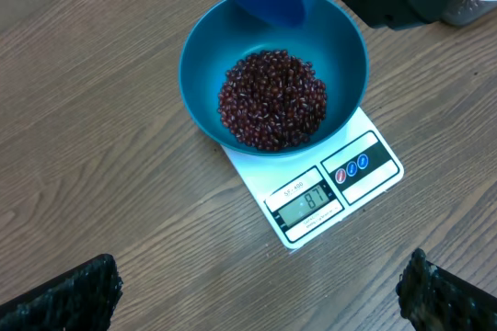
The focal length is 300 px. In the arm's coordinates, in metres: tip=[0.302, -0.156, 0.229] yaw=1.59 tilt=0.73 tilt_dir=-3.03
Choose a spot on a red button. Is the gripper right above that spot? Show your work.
Red button: at (340, 174)
Going straight down, the gripper lands at: (279, 254)
Error right in the picture ≈ 0.066 m
Error up in the picture ≈ 0.085 m
Picture right, in the arm's axes = (cos(yaw), sin(yaw)) = (cos(1.59), sin(1.59)) = (-0.019, 1.000)
Picture up, in the arm's axes = (-sin(yaw), cos(yaw)) = (-1.000, -0.019)
Move = error right · picture right + error up · picture up = 0.066 · (-0.019, 1.000) + 0.085 · (-1.000, -0.019) = (-0.086, 0.064) m
Goal = tip + move = (0.302, -0.156) + (-0.086, 0.064) = (0.216, -0.092) m
Length of the move = √((-0.086)² + 0.064²) = 0.107 m
Lined up (within 0.02 m)? 0.107 ≥ 0.02, so no
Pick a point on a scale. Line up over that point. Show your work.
Scale: at (312, 185)
Going straight down, the gripper lands at: (279, 254)
Error right in the picture ≈ 0.035 m
Error up in the picture ≈ 0.072 m
Picture right, in the arm's axes = (cos(yaw), sin(yaw)) = (cos(1.59), sin(1.59)) = (-0.019, 1.000)
Picture up, in the arm's axes = (-sin(yaw), cos(yaw)) = (-1.000, -0.019)
Move = error right · picture right + error up · picture up = 0.035 · (-0.019, 1.000) + 0.072 · (-1.000, -0.019) = (-0.073, 0.034) m
Goal = tip + move = (0.302, -0.156) + (-0.073, 0.034) = (0.229, -0.122) m
Length of the move = √((-0.073)² + 0.034²) = 0.081 m
Lined up to begin with (within 0.02 m)? 0.081 ≥ 0.02, so no
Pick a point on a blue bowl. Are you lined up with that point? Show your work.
Blue bowl: at (230, 35)
Going straight down, the gripper lands at: (279, 254)
Error right in the picture ≈ -0.049 m
Error up in the picture ≈ 0.220 m
Picture right, in the arm's axes = (cos(yaw), sin(yaw)) = (cos(1.59), sin(1.59)) = (-0.019, 1.000)
Picture up, in the arm's axes = (-sin(yaw), cos(yaw)) = (-1.000, -0.019)
Move = error right · picture right + error up · picture up = -0.049 · (-0.019, 1.000) + 0.220 · (-1.000, -0.019) = (-0.219, -0.053) m
Goal = tip + move = (0.302, -0.156) + (-0.219, -0.053) = (0.083, -0.209) m
Length of the move = √((-0.219)² + (-0.053)²) = 0.225 m
Lined up (within 0.02 m)? 0.225 ≥ 0.02, so no
